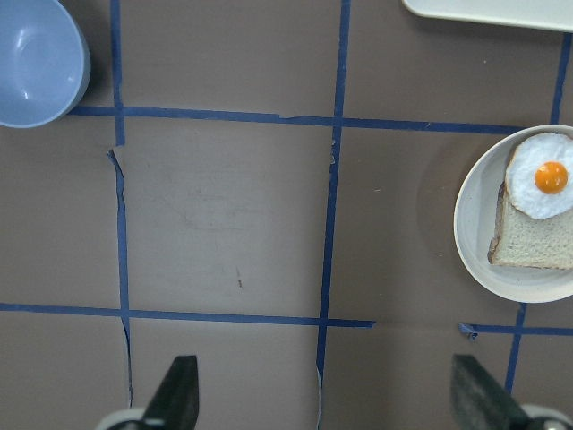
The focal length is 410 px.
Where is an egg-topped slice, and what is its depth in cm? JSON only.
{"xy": [540, 190], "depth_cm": 44.4}
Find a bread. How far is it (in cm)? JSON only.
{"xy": [524, 242], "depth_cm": 46.6}
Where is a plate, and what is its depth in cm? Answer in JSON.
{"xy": [520, 284], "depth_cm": 48.5}
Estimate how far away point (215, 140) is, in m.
0.468
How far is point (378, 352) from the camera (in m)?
0.517
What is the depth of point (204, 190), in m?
0.480
